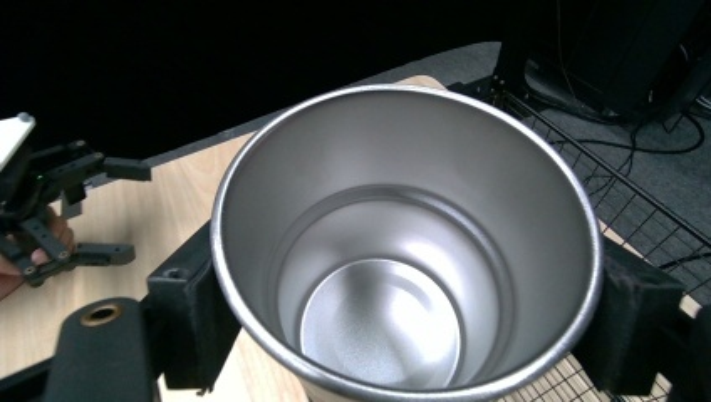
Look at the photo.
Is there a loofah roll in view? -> nope
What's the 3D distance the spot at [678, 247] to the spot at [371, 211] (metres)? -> That's roughly 1.278 meters.
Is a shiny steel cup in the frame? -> yep
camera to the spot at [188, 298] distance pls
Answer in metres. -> Somewhere near 0.062 meters.
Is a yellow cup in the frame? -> nope
